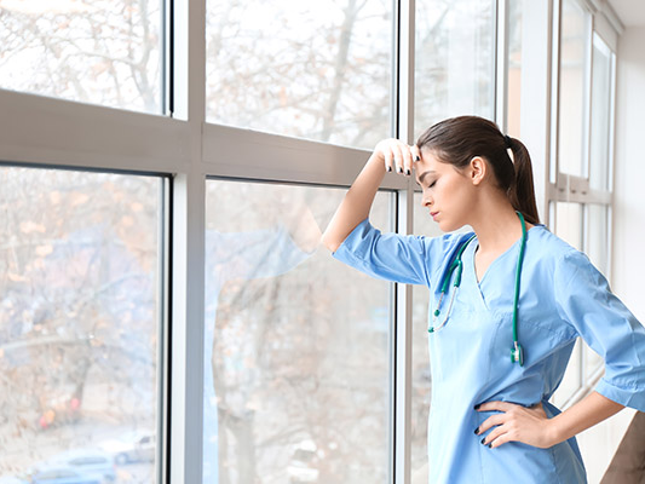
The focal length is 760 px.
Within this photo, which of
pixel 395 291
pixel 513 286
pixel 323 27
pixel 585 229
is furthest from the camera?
pixel 585 229

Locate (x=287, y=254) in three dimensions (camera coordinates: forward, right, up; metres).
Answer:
(1.41, -0.07, -0.02)

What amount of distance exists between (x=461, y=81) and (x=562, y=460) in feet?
4.27

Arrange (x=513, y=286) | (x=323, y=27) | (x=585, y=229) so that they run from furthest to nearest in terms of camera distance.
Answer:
(x=585, y=229)
(x=323, y=27)
(x=513, y=286)

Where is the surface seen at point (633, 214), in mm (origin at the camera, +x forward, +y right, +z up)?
(5037, 2059, 180)

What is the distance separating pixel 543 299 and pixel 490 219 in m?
0.17

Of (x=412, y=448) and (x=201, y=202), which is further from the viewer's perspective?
(x=412, y=448)

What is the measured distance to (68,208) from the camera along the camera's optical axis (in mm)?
921

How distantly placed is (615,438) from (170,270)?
3.03m

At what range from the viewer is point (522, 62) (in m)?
2.81

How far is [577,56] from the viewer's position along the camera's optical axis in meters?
3.93

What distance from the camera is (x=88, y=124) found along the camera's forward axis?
0.87 m

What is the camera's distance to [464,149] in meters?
1.27

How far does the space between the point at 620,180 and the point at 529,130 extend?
2.62 m

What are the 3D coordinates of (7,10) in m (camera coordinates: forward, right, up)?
(0.83, -0.35, 0.25)

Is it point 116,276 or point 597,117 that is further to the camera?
point 597,117

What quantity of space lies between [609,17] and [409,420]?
11.7ft

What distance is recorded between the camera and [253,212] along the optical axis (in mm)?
1287

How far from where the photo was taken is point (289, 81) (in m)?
1.39

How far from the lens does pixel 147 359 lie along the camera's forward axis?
41.6 inches

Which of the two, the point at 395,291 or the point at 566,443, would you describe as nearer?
the point at 566,443

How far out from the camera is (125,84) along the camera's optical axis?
0.99 m

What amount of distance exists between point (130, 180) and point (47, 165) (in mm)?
179
